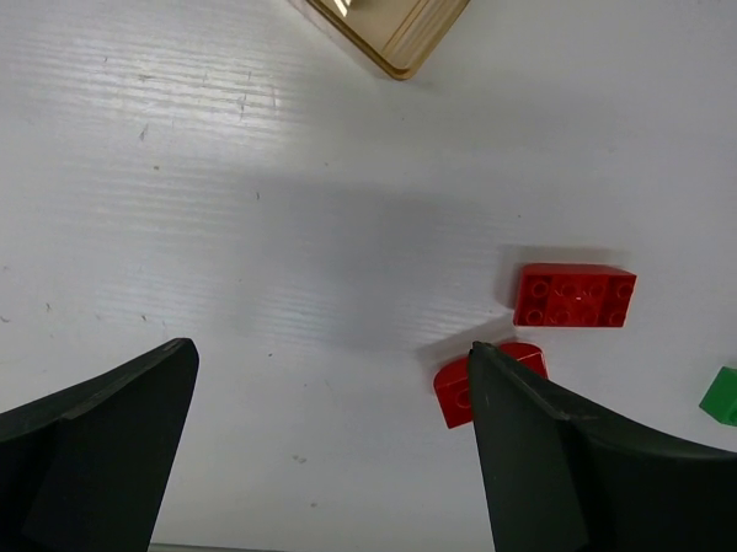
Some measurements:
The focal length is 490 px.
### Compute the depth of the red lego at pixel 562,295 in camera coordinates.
25.9cm

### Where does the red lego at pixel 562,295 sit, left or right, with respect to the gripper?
Right

